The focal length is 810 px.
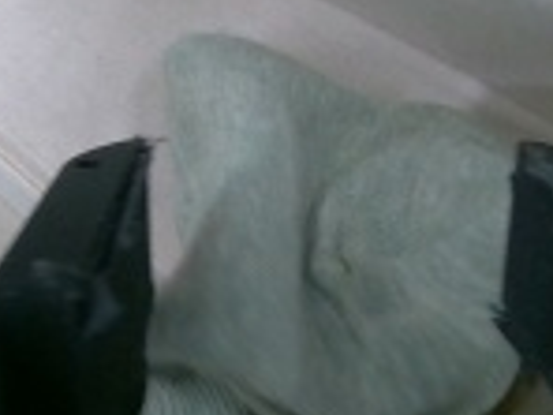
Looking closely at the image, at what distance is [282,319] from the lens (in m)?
0.166

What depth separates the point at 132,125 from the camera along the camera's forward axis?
19.0 centimetres

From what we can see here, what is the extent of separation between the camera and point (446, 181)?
174 mm

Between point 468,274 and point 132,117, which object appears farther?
point 132,117

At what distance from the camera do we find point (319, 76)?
18.7 centimetres

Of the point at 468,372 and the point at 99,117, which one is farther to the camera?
the point at 99,117

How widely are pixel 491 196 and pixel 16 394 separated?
4.75 inches

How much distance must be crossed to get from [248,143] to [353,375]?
0.173 ft

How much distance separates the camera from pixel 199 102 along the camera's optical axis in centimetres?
17.9

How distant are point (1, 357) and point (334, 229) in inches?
4.28

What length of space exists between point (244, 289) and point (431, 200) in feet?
0.145

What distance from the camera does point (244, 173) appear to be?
0.170 m

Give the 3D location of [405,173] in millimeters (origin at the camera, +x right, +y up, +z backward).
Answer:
(28, 7, -175)

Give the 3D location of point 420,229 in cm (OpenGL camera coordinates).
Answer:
(3.0, -0.5, -17.2)

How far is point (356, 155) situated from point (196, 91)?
3.8cm

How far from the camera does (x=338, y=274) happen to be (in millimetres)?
173

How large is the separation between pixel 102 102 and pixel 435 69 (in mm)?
78

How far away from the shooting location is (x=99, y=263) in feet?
0.254

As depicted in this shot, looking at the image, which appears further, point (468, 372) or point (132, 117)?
point (132, 117)

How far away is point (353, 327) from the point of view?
0.560 feet

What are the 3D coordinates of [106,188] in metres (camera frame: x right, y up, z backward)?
(-0.019, 0.002, -0.089)
